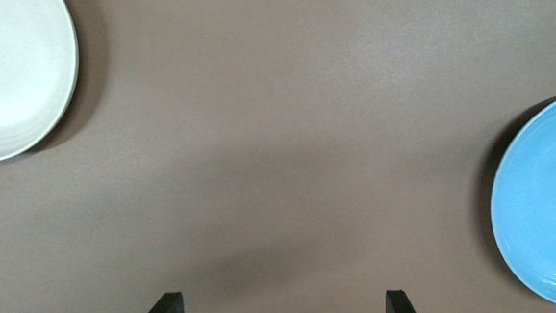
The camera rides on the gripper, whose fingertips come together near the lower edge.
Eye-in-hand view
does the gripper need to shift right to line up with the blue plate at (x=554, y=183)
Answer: yes
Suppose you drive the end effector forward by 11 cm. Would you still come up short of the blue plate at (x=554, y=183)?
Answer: yes
